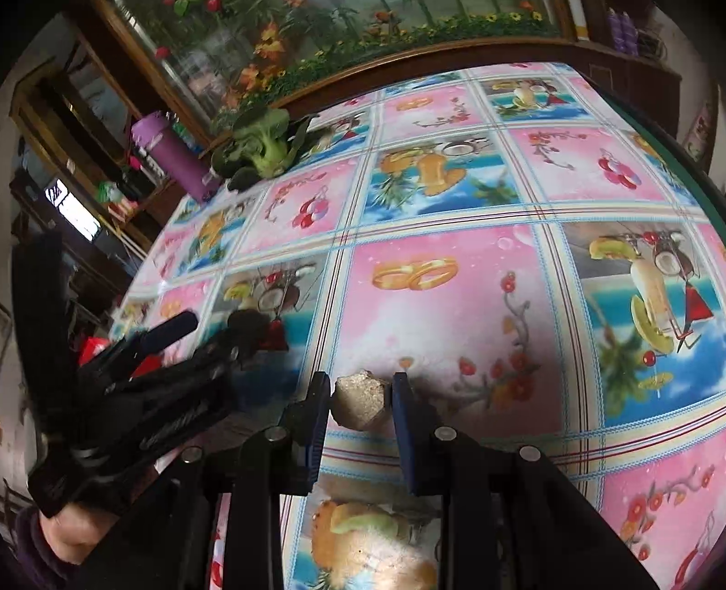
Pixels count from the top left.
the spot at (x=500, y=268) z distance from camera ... 14.5 centimeters
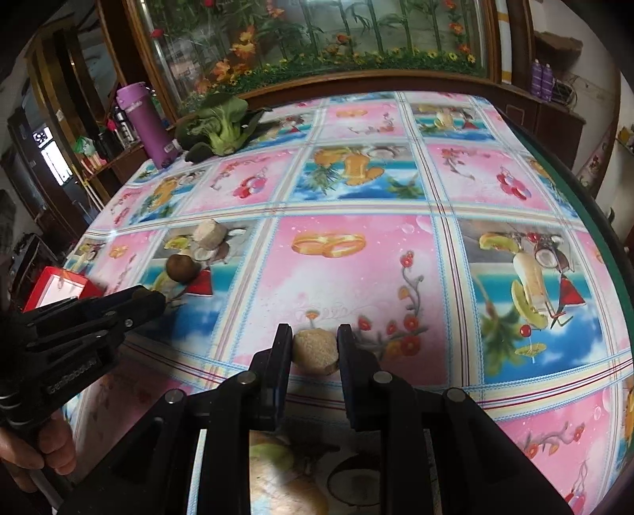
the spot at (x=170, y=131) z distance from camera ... 107.3 centimeters
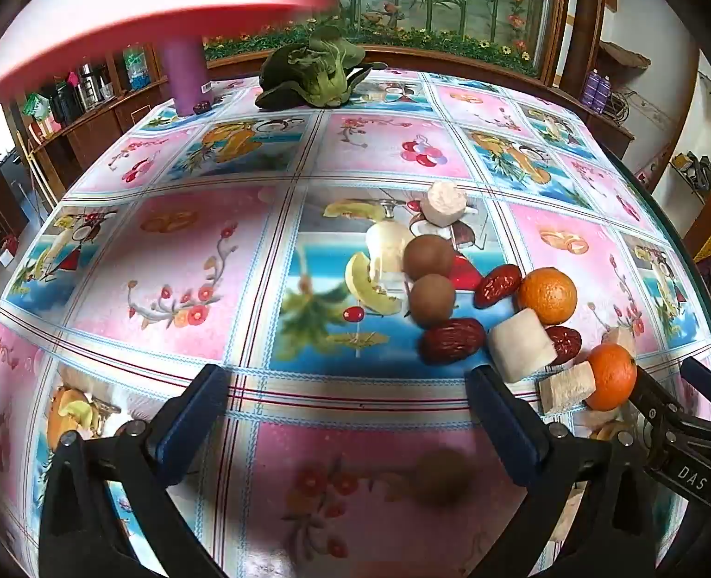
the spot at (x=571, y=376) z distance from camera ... 8.7 centimeters
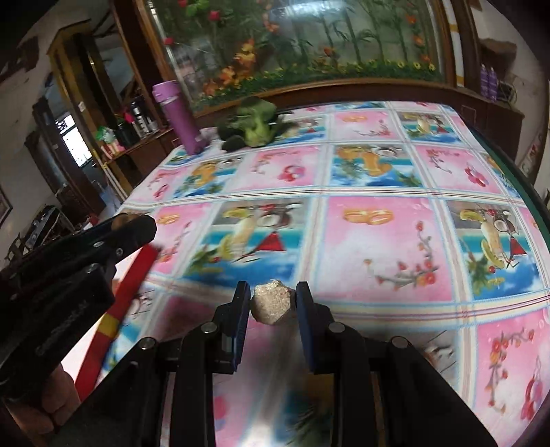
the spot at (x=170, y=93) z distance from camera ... 37.3 centimeters
